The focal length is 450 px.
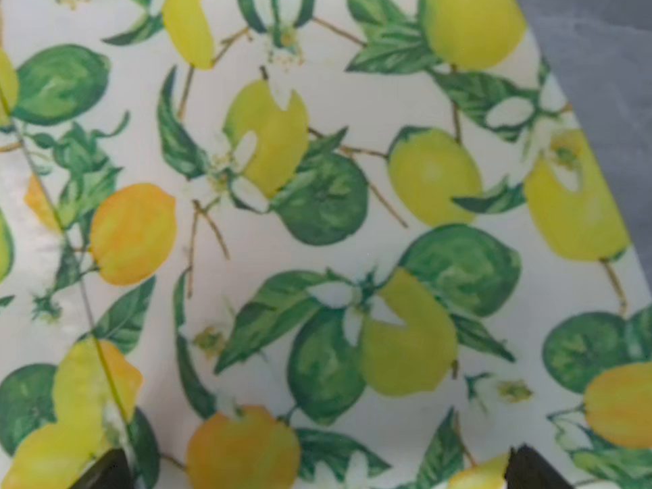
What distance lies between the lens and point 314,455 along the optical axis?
0.373 feet

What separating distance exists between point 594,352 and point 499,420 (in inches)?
1.07

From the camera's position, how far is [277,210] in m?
0.108

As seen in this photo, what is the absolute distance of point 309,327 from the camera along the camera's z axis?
0.363ft

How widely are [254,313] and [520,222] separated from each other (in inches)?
2.63

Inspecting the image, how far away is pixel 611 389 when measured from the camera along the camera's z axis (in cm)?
11.2

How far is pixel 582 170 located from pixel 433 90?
1.57 inches

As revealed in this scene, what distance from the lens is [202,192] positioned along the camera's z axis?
0.108m

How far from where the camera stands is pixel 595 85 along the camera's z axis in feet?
0.364

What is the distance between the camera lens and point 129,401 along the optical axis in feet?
0.372

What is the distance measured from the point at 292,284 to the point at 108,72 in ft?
0.210

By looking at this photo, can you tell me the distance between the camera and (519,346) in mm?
111

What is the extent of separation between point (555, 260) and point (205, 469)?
3.82 inches

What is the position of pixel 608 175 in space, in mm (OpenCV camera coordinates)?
(71, -17, 114)

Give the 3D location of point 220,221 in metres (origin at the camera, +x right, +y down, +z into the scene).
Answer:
(-0.025, -0.006, 0.109)

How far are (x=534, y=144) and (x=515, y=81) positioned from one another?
0.015m

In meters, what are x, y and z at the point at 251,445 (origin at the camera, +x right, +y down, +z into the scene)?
(-0.018, 0.045, 0.114)

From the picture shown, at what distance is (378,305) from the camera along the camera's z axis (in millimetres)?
110
